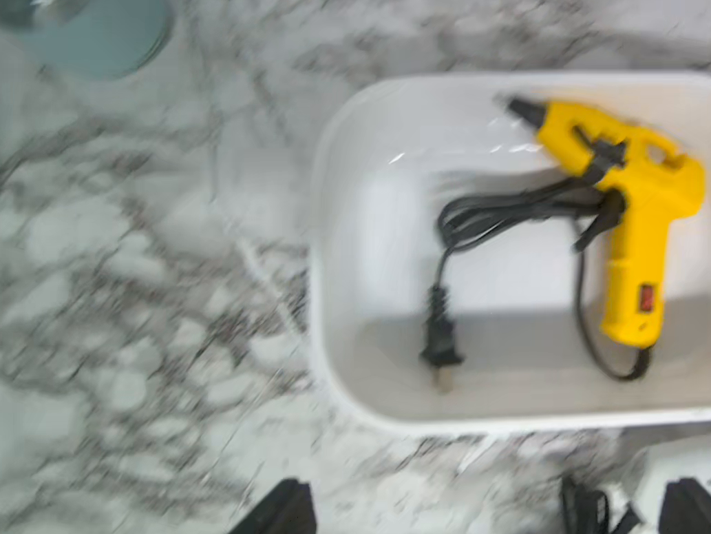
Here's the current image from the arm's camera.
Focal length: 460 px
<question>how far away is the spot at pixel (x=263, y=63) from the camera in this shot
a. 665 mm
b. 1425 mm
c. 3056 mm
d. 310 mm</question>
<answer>d</answer>
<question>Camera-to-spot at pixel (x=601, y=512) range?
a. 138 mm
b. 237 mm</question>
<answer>b</answer>
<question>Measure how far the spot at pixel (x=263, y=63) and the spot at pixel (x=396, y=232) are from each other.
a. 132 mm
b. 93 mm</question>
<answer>a</answer>
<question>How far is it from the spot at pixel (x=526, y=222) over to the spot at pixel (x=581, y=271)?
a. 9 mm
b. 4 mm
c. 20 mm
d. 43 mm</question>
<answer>d</answer>
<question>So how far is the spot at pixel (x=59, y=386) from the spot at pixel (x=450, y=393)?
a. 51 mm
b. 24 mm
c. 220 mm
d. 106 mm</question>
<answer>c</answer>
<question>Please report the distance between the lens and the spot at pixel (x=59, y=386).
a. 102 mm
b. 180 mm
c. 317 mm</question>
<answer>c</answer>
